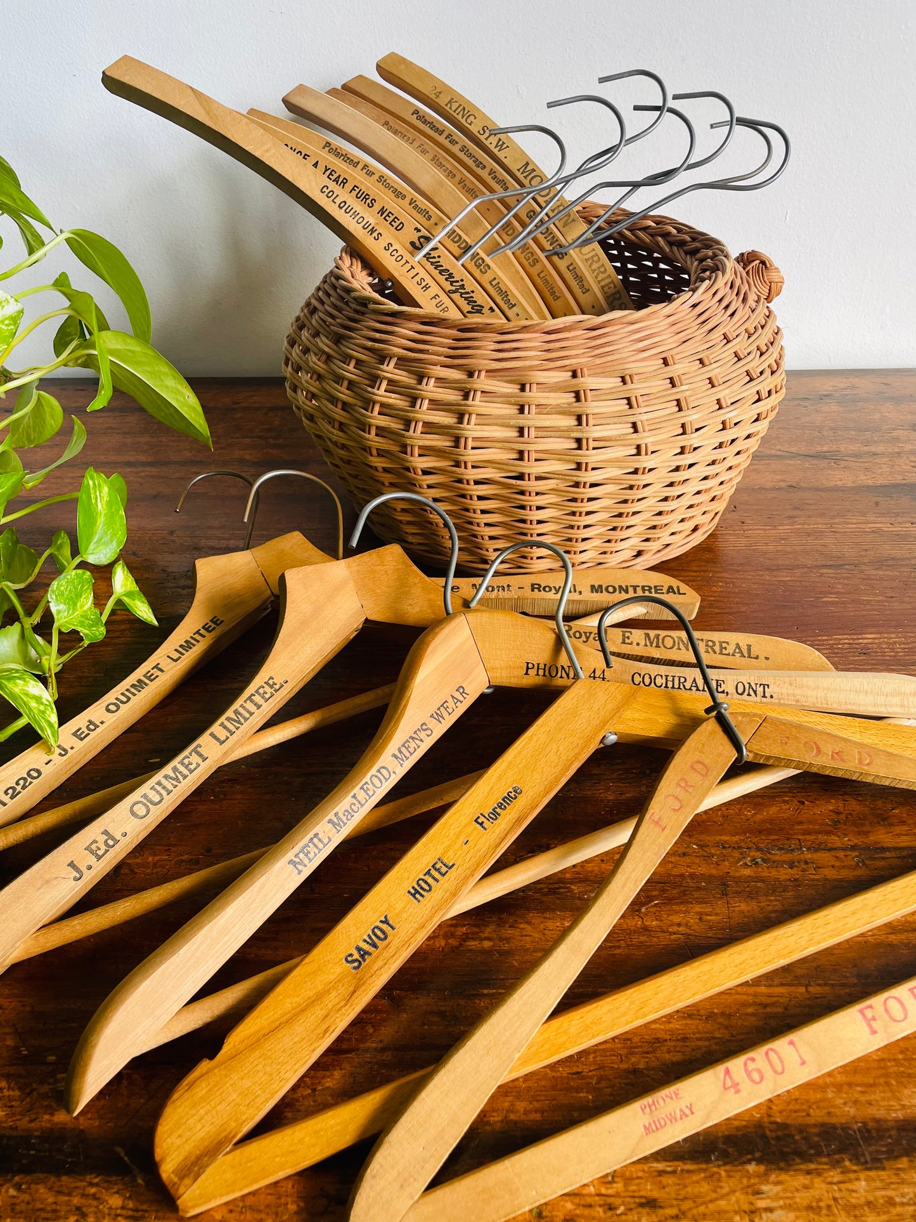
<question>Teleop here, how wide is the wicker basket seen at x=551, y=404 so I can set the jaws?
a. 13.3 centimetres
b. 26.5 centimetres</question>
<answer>b</answer>
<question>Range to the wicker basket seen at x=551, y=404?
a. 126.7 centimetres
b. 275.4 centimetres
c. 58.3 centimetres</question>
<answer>c</answer>
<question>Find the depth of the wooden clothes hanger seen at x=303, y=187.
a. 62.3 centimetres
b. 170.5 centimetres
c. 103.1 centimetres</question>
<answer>a</answer>
